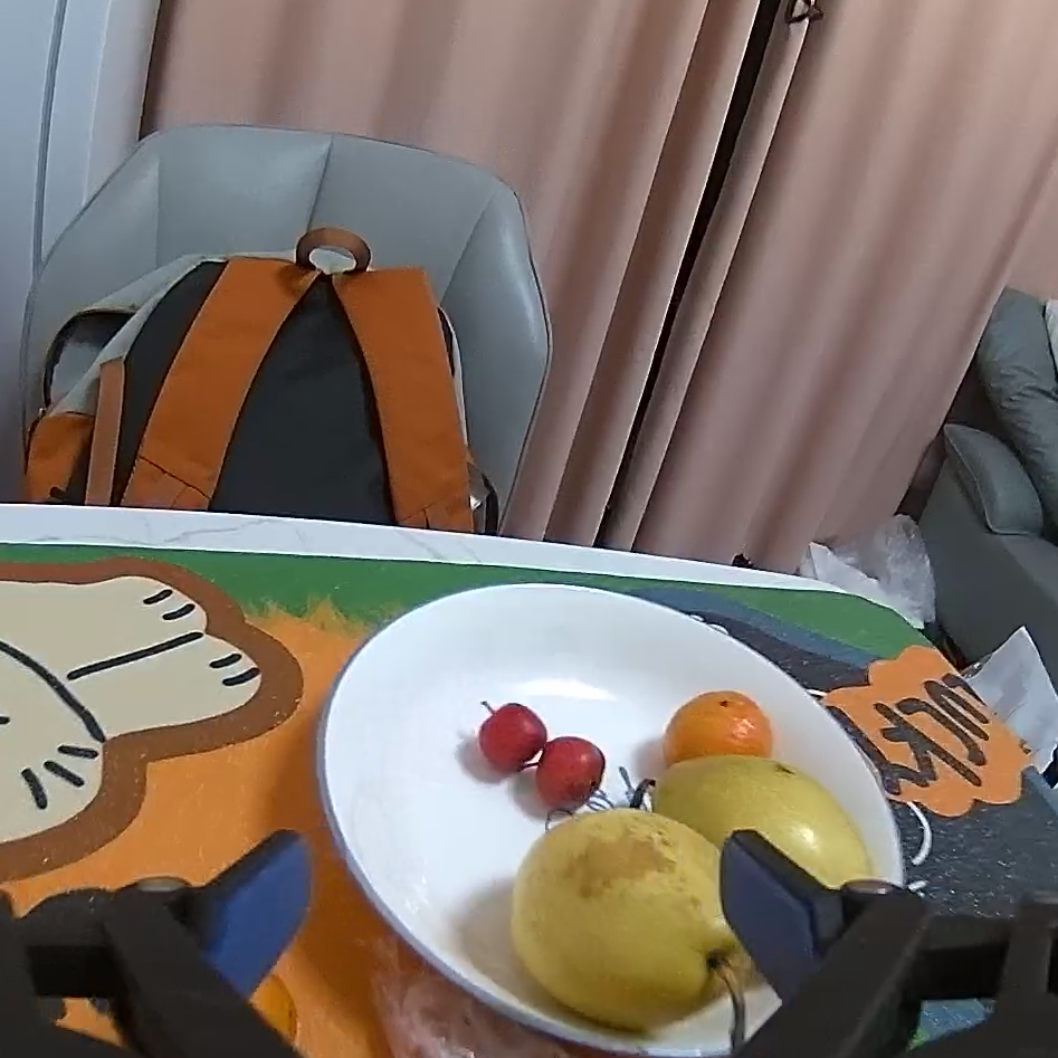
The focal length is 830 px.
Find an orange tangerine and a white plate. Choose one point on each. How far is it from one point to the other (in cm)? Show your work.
Orange tangerine: pixel (718, 728), depth ≈ 30.8 cm
White plate: pixel (416, 684), depth ≈ 30.3 cm
Gap across the image ≈ 11.4 cm
Depth gap = 30.8 - 30.3 = 0.5 cm
Distance = sqrt(gap across the image^2 + depth gap^2) = sqrt(11.4^2 + 0.5^2) = 11.4 cm
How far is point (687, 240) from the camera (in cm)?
138.1
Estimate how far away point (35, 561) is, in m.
0.344
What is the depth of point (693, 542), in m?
1.897
